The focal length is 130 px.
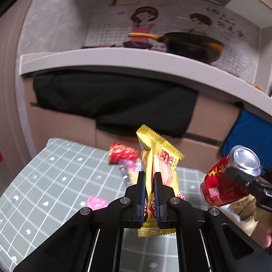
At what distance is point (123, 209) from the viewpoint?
0.07 metres

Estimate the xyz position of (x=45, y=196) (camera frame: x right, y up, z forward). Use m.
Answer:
(-0.245, -0.154, 0.247)

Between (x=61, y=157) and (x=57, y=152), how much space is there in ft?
0.13

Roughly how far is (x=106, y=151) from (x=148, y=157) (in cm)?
36.2

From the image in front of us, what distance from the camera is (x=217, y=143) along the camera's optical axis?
0.37 meters

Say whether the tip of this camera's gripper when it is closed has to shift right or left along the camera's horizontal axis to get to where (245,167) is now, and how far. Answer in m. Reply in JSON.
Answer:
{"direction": "right", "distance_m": 0.142}

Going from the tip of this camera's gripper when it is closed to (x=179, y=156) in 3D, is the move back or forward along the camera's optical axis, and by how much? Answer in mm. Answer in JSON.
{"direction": "forward", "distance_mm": 35}

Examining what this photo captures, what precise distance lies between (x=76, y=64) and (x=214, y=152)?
1.789 ft

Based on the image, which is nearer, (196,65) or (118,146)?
(196,65)

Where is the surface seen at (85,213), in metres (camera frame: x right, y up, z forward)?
(-0.032, -0.046, 0.063)

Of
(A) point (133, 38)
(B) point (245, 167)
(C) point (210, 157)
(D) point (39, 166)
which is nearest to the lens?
(B) point (245, 167)

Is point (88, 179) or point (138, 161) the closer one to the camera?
point (88, 179)

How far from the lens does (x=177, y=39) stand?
15.97 inches

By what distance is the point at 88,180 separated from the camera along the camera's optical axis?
1.093 feet

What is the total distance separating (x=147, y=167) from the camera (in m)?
0.12

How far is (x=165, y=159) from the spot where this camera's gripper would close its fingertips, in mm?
31

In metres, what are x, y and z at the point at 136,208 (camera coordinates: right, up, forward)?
(-0.001, -0.044, 0.070)

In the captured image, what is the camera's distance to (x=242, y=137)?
32.1 centimetres

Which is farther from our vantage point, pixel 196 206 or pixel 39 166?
pixel 39 166

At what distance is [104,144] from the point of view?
0.47m

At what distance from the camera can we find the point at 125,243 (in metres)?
0.20

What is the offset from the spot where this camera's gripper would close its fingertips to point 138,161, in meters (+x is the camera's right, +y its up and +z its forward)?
(-0.005, -0.043, 0.290)

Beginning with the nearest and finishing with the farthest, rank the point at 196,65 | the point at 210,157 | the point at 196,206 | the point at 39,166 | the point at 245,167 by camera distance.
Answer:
1. the point at 245,167
2. the point at 196,65
3. the point at 196,206
4. the point at 39,166
5. the point at 210,157

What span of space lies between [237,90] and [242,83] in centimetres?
2.7

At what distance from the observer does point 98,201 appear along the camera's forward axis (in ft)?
0.92

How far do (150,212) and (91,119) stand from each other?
15.88 inches

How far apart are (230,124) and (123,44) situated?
0.87 m
